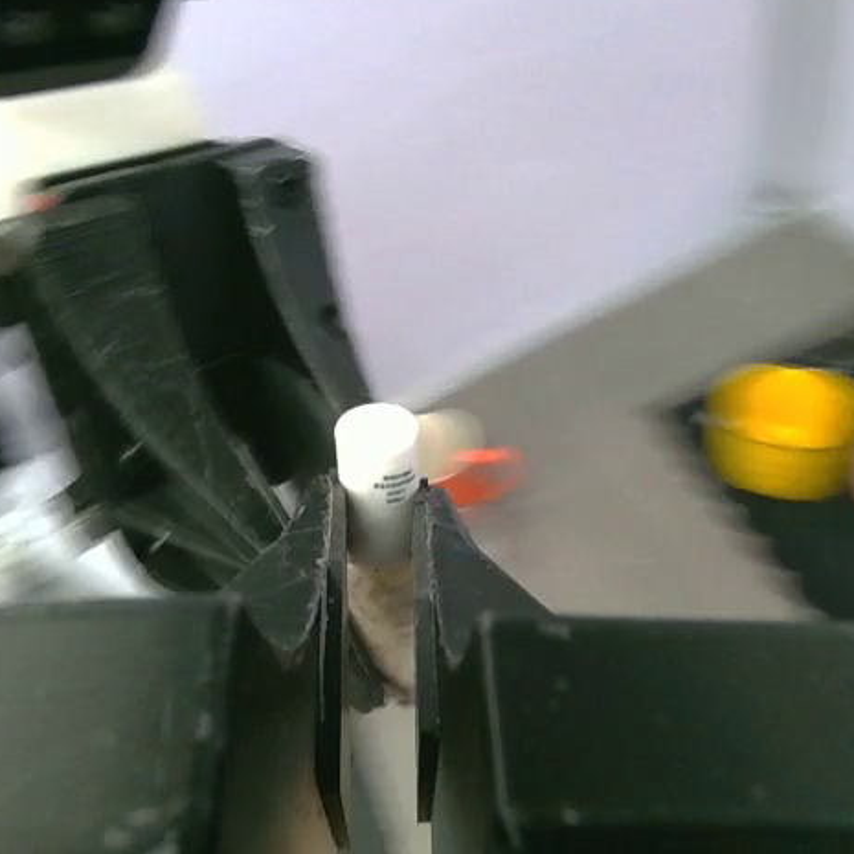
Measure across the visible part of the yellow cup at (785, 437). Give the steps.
Real size ≈ 11.1 cm
Endpoints: (776, 496), (797, 367)
Size in the image = √((797 − 776)² + (496 − 367)²) = 131 px
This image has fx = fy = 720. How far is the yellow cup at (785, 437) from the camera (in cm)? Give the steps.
Depth = focal length × real size / size in the image = 720 × 11.1 / 131 = 61.0 cm
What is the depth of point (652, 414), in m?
0.732
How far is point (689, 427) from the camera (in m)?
0.698
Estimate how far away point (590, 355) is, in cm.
80.8
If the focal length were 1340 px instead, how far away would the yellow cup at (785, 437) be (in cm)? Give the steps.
Depth = focal length × real size / size in the image = 1340 × 11.1 / 131 = 113.5 cm
